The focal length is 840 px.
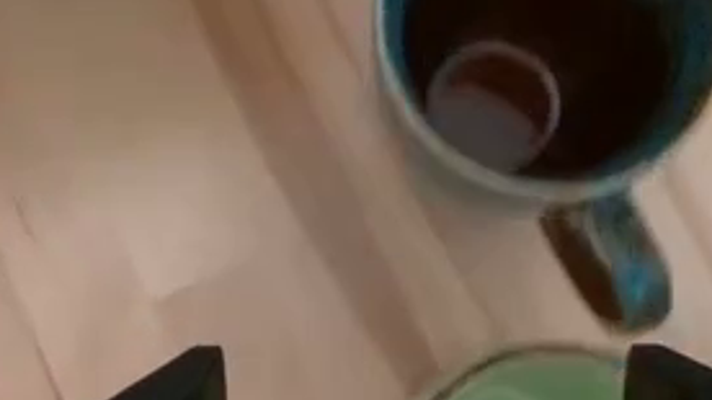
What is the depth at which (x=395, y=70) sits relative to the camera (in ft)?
0.753

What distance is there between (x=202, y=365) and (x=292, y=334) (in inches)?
9.07

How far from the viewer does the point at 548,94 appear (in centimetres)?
33.8

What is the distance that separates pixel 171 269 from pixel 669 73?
0.643ft

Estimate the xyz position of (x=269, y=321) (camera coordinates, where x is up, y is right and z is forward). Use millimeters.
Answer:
(-48, -34, 327)

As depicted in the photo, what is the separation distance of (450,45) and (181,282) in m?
0.142

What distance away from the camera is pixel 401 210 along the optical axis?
33.5cm

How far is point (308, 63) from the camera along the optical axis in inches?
13.55

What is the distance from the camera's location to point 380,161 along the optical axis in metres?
0.338

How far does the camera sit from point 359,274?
13.01 inches

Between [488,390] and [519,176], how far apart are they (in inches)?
3.34

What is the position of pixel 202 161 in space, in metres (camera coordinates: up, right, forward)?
(0.015, -0.062, 0.337)

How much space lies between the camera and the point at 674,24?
0.830 ft

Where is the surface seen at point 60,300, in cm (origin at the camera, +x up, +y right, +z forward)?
(-4.0, -11.7, 32.7)

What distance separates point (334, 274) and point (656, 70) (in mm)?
142

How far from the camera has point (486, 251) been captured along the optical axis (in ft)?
1.091

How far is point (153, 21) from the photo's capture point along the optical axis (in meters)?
0.348

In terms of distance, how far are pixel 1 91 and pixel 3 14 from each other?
34 mm
